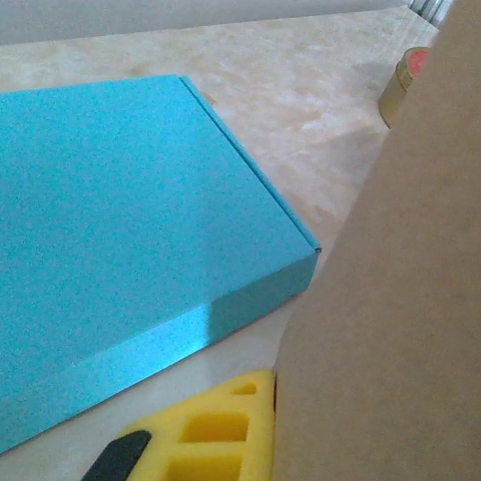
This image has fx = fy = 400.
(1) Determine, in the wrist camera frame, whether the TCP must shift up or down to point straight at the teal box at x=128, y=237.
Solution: up
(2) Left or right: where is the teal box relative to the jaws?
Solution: left
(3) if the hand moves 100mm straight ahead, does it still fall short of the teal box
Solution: no
